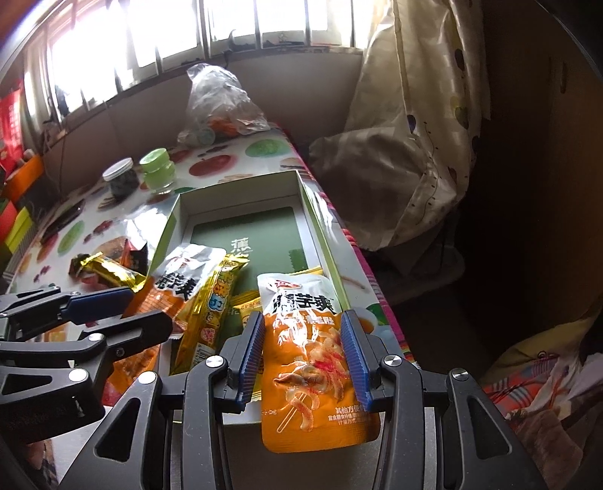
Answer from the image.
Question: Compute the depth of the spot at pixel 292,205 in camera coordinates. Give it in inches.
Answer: Roughly 10.3 in from the viewpoint.

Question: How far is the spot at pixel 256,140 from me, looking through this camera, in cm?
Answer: Depth: 44.0 cm.

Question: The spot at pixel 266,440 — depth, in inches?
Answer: It's roughly 2.9 in from the lens.

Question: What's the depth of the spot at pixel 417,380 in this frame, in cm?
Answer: Depth: 6.4 cm.

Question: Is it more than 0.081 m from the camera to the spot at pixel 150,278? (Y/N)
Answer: Y.

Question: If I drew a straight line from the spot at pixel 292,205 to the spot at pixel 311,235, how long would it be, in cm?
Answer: ~5.9 cm

